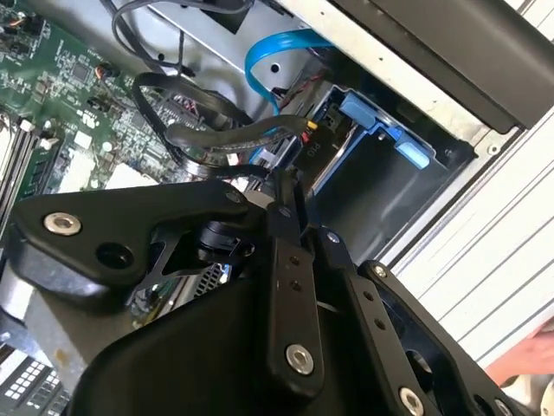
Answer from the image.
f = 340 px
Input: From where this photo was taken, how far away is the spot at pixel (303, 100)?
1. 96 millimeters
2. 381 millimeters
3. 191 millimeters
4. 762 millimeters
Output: 3
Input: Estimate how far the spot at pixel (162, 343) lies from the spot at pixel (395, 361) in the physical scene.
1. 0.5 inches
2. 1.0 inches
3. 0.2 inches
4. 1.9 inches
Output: 4
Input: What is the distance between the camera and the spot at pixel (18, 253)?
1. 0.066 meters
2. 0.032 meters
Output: 1
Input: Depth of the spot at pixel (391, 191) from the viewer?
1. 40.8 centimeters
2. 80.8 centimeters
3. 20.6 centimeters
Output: 3
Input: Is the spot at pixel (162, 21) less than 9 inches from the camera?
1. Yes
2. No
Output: 2
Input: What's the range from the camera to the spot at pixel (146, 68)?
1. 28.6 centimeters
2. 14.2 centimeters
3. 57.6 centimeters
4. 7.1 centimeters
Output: 1
